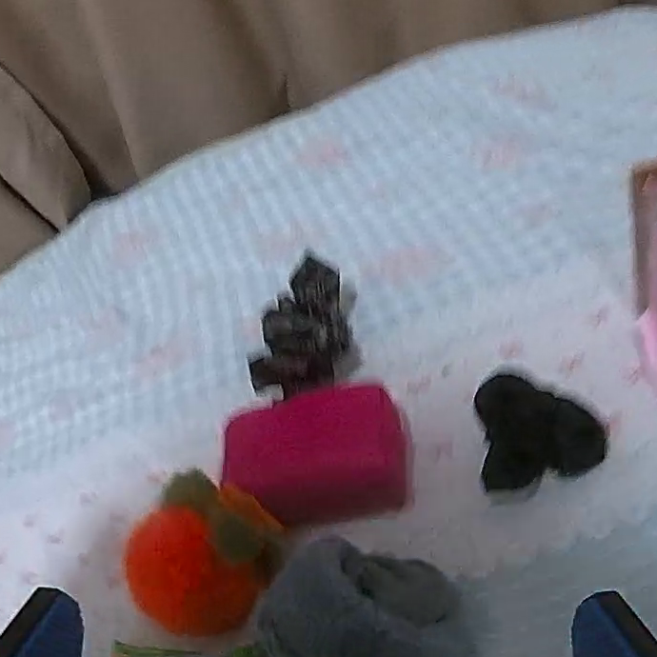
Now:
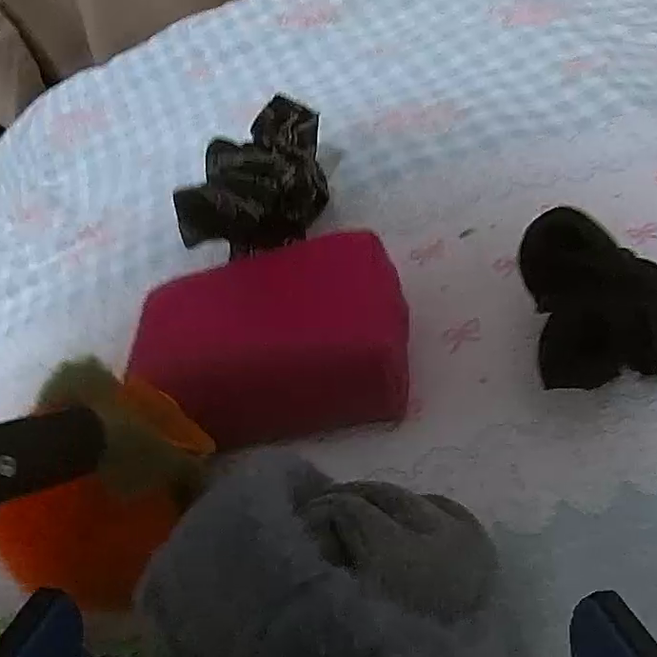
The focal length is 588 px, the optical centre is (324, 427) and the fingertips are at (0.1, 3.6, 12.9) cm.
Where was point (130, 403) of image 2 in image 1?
[227, 502]
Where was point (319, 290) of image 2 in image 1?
[344, 424]
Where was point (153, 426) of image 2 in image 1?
[243, 516]
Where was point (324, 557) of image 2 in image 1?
[358, 593]
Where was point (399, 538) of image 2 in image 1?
[396, 583]
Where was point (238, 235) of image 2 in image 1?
[288, 381]
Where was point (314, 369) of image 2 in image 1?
[345, 481]
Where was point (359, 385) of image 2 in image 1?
[373, 488]
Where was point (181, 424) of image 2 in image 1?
[260, 514]
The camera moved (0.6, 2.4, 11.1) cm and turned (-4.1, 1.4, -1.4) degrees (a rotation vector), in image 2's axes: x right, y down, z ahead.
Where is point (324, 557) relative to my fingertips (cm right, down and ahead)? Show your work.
Match in image 1: (358, 593)
Lens distortion: small
Without the rotation = (358, 593) rotated by (4.1, -1.4, 1.4) degrees = (340, 549)
Disparity in x = 340 - 324 = 16 px
Pixels from centre = 340 - 324 = 16 px
Depth = (focal length * move right - pixels from centre * move ahead) / disparity = (588 * 0.6 - 16 * 11.1) / 16 = (352.8 - 177.6) / 16 = 175.2 / 16 = 10.9 cm
Right of the camera = (x - centre x) * depth / focal length = (324 - 324) * 10.9 / 588 = 0.0 cm
Down from the camera = (y - centre y) * depth / focal length = (557 - 427) * 10.9 / 588 = 2.4 cm
From the fingertips = (right, down, depth) - fingertips = (0.0, 2.4, 10.9) - (0.1, 3.6, 12.9) = (-0.1, -1.2, -2.0) cm
Between the fingers? maybe
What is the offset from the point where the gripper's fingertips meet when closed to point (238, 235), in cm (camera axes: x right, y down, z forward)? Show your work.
Match in image 1: (288, 381)
Lens distortion: too large to triangulate
Depth by eye ~ 22.9 cm
Right of the camera ~ -3.5 cm
Down from the camera ~ -7.8 cm
From the fingertips = (right, down, depth) - fingertips = (-3.5, -7.8, 22.9) - (0.1, 3.6, 12.9) = (-3.6, -11.4, 10.0) cm
Between the fingers? no
